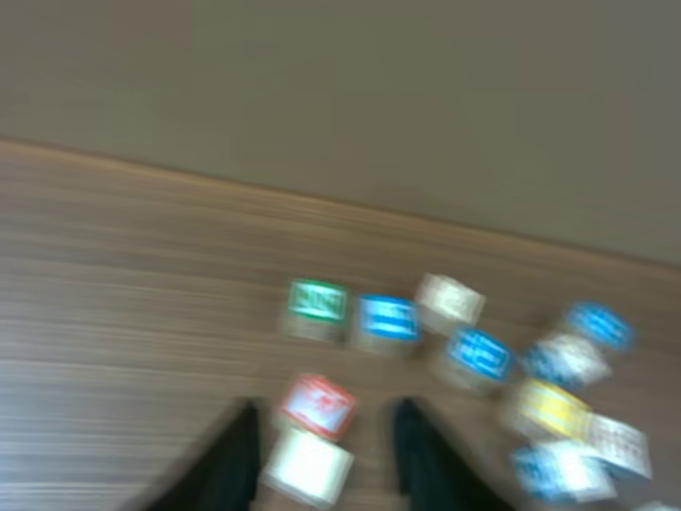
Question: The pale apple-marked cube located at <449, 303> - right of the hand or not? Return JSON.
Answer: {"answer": true}

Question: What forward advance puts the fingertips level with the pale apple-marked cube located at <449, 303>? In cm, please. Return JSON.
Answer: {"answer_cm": 22}

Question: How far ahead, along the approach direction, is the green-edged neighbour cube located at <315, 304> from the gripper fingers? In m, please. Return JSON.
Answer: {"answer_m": 0.20}

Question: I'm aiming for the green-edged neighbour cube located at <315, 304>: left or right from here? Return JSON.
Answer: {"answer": "left"}

